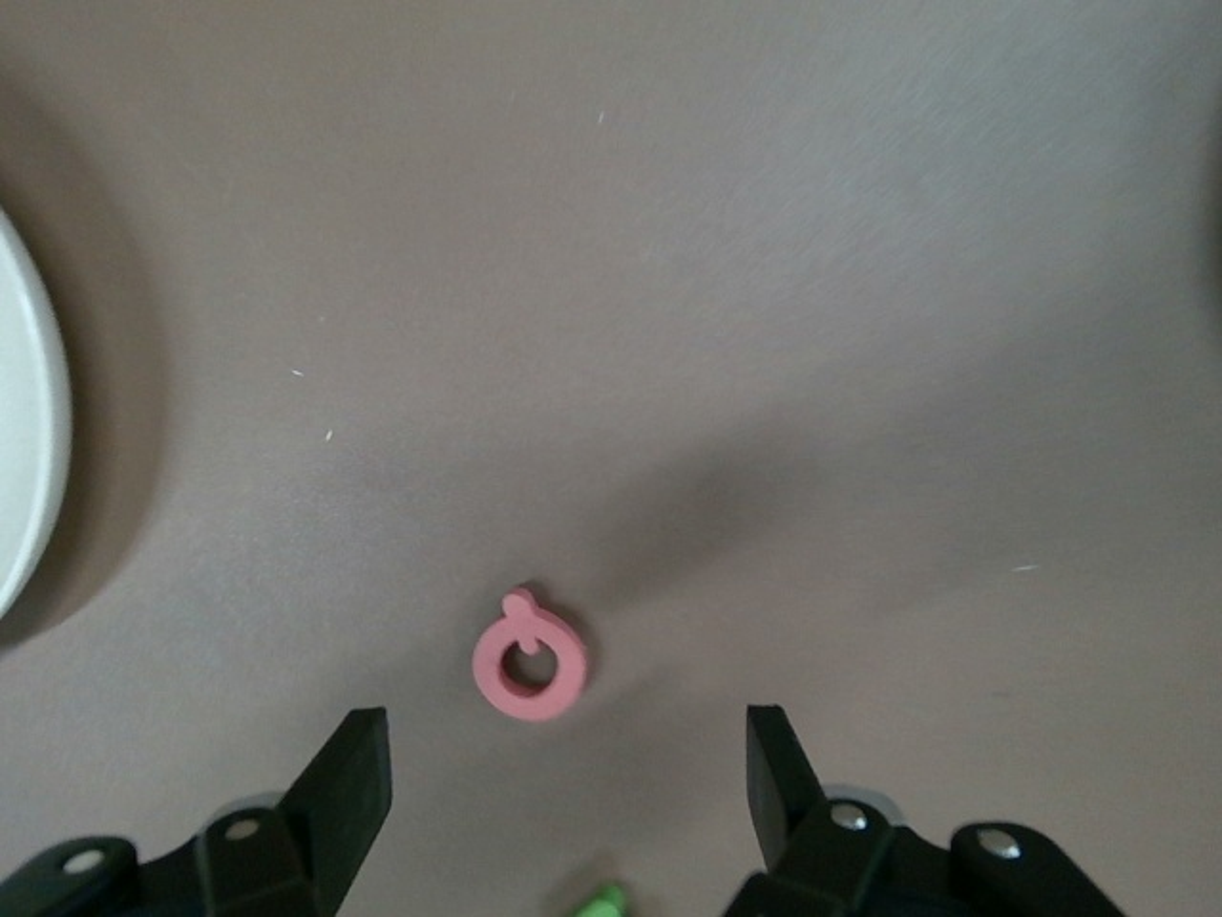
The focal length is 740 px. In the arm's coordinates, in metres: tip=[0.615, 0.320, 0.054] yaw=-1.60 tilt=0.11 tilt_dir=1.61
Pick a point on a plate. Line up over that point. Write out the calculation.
Plate: pixel (35, 405)
Where the gripper would land: (597, 639)
Error right in the picture ≈ -0.153 m
Error up in the picture ≈ 0.073 m
Picture right, in the arm's axes = (cos(yaw), sin(yaw)) = (cos(-1.60), sin(-1.60)) = (-0.029, -1.000)
Picture up, in the arm's axes = (-sin(yaw), cos(yaw)) = (1.000, -0.029)
Move = error right * picture right + error up * picture up = -0.153 * (-0.029, -1.000) + 0.073 * (1.000, -0.029) = (0.077, 0.151) m
Goal = tip + move = (0.615, 0.320) + (0.077, 0.151) = (0.692, 0.471) m
Distance to move = sqrt(0.077^2 + 0.151^2) = 0.169 m
Lined up already (within 0.02 m)? 0.169 >= 0.02, so no
